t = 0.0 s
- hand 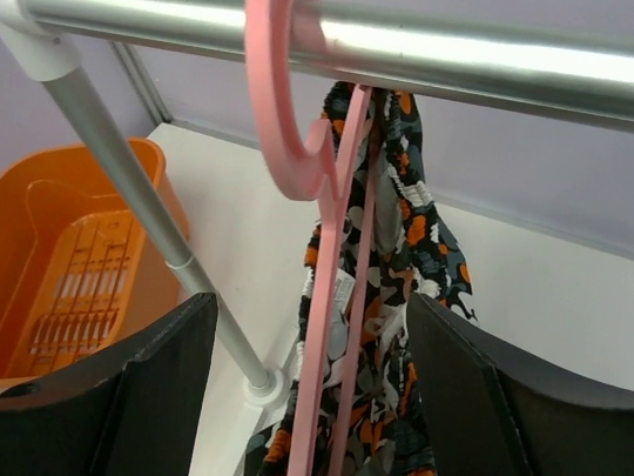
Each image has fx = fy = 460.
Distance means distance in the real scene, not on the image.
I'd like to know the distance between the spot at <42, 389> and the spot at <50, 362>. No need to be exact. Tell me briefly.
approx 0.69 m

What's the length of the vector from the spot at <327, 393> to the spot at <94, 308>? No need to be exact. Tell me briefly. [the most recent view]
0.57 m

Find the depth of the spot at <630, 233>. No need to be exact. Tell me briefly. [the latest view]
Maybe 0.64 m.

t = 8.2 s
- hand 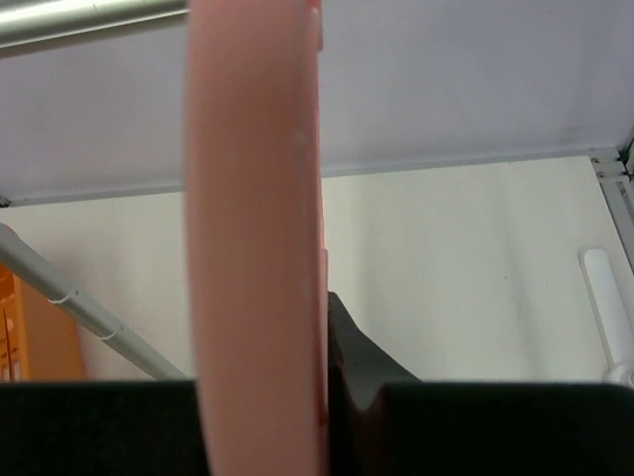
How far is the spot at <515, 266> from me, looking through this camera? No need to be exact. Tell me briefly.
0.64 m, roughly.

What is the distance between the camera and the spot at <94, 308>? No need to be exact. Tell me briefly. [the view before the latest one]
0.70 m.

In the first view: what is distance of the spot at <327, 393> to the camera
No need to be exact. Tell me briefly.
I'd say 0.25 m.

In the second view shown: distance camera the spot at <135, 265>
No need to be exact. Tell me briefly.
It's roughly 0.77 m from the lens.

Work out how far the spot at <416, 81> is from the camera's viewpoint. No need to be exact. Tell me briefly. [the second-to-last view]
About 0.12 m from the camera.

